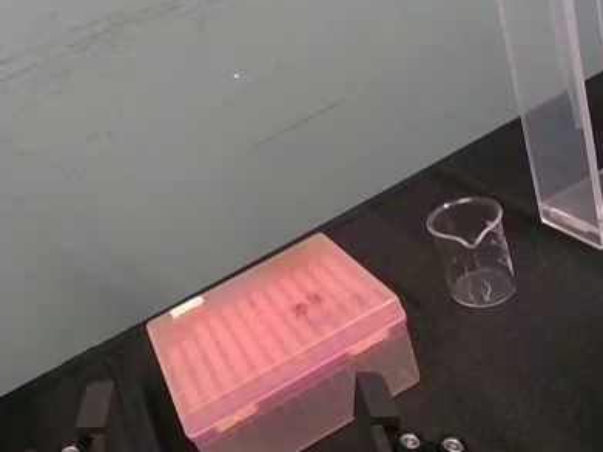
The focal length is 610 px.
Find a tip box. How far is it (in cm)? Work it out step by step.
Pixel: (279, 355)
Opposite edges: (177, 413), (396, 295)
Apparent size = √((396 − 177)² + (413 − 295)²) = 249 px
Physical size ≈ 11.9 cm
Depth = focal length × physical size ÷ apparent size = 610 × 11.9 ÷ 249 = 29.2 cm
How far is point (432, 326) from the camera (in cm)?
34.6
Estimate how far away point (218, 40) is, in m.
0.662
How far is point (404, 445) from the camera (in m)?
0.146
